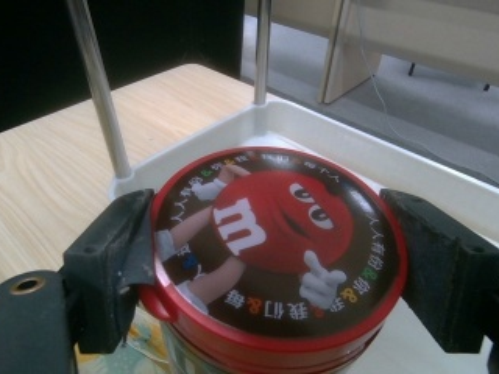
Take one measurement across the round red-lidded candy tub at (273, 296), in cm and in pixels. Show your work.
Actual span ~ 5.8 cm
Edge pixels: (155, 259), (406, 259)
Span in the image = 406 - 155 = 251 px
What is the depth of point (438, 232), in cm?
7.4
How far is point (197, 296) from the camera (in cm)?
6.9
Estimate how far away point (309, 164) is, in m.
0.097
